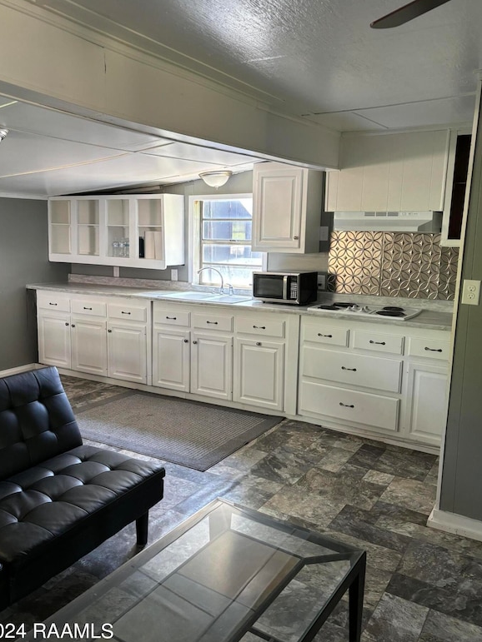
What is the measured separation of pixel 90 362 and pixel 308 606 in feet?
13.4

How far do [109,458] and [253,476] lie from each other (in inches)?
43.2

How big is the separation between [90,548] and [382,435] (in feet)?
8.02

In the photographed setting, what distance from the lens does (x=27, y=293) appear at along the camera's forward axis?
5716 mm

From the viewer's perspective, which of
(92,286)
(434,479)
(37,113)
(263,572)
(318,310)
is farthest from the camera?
(92,286)

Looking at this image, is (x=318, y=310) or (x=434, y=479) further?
(x=318, y=310)

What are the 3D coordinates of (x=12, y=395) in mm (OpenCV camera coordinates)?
(-1081, 350, 2498)

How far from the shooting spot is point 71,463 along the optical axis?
8.27 feet

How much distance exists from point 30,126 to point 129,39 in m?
0.84

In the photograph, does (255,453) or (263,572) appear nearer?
(263,572)

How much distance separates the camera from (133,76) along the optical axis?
2.13 m

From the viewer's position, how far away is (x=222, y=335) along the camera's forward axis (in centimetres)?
451

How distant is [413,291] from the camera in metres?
4.21

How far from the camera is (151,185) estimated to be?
211 inches

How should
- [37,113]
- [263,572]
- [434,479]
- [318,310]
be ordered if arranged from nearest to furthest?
[263,572] → [37,113] → [434,479] → [318,310]

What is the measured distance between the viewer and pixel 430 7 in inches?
41.3

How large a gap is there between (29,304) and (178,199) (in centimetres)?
204

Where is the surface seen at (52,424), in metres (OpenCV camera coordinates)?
(-0.94, 0.52, 2.64)

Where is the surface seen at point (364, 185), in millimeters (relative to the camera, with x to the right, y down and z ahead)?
(938, -1031, 4011)

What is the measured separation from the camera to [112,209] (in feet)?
17.8

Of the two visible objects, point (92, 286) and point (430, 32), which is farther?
point (92, 286)

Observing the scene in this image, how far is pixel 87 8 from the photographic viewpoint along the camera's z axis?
1.73 meters

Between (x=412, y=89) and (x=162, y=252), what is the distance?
9.82 feet
